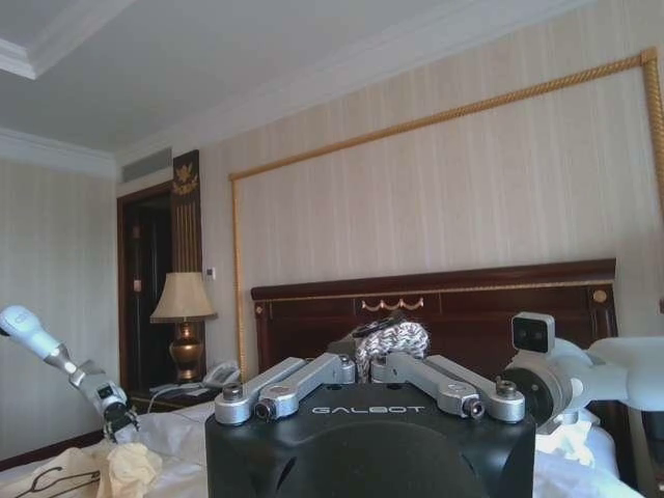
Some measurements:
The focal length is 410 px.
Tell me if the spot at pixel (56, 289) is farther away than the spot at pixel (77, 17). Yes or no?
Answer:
Yes.
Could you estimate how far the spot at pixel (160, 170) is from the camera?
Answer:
About 3.39 metres.
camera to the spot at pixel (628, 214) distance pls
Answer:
About 1.62 metres.
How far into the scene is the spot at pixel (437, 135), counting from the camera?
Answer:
About 2.07 metres.
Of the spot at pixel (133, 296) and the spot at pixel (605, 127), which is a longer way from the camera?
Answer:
The spot at pixel (133, 296).
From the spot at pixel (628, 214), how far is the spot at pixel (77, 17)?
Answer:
About 2.71 metres.
